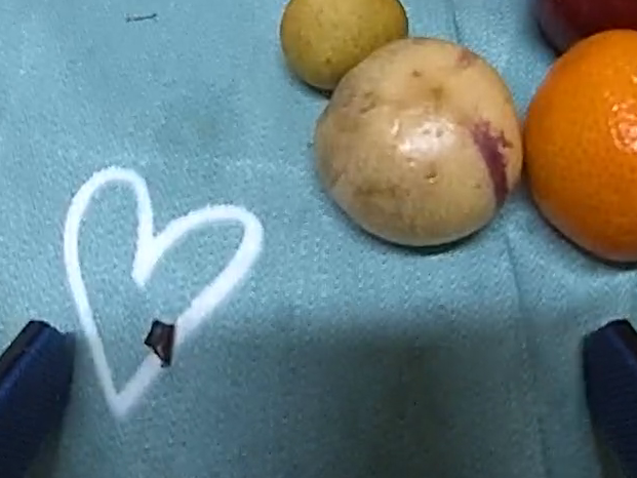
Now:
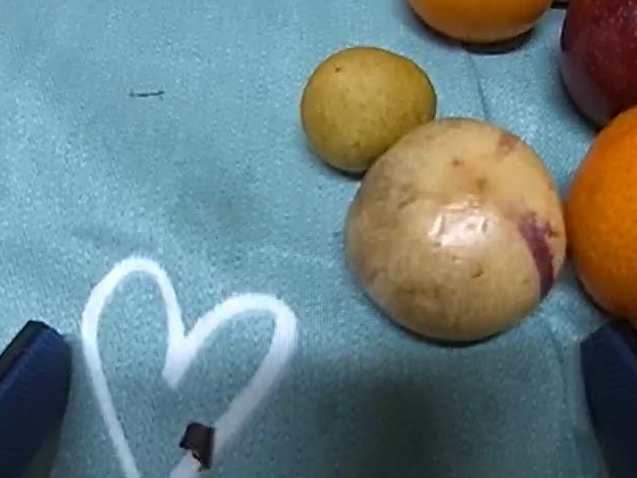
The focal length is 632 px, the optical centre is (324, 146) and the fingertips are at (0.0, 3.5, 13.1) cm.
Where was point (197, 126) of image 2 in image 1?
[187, 46]
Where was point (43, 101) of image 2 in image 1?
[47, 32]
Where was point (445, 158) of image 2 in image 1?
[406, 69]
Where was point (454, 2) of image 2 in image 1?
out of view
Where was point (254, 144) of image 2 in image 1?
[239, 59]
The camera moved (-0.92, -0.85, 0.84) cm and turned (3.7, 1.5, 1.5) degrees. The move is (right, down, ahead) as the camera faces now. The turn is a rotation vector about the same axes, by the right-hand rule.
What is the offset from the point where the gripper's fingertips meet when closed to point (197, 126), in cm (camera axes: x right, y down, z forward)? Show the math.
In image 1: (187, 46)
Lens distortion: small
Without the rotation = (187, 46) rotated by (-3.7, -1.5, -1.5) degrees = (169, 91)
Disparity in y = 91 - 126 = -35 px
Pixels from centre = 91 - 146 = -55 px
Depth = (focal length * move down - pixels from centre * move ahead) / disparity = (632 * (-0.85) - (-55) * 0.84) / (-35) = (-537.2 - (-46.2)) / (-35) = -491 / (-35) = 14.0 cm
Right of the camera = (x - centre x) * depth / focal length = (197 - 324) * 14.0 / 632 = -2.8 cm
Down from the camera = (y - centre y) * depth / focal length = (126 - 146) * 14.0 / 632 = -0.4 cm
Offset = (right, down, depth) - fingertips = (-2.8, -0.4, 14.0) - (0.0, 3.5, 13.1) = (-2.8, -3.9, 0.9) cm
Would closing now pinch that exact spot? no
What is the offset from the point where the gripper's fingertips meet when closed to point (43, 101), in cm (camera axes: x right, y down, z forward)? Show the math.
In image 1: (47, 32)
Lens distortion: too large to triangulate
Depth ~ 14.5 cm
Right of the camera ~ -6.9 cm
Down from the camera ~ -1.1 cm
Offset = (right, down, depth) - fingertips = (-6.9, -1.1, 14.5) - (0.0, 3.5, 13.1) = (-6.9, -4.6, 1.4) cm
Would closing now pinch that exact spot? no
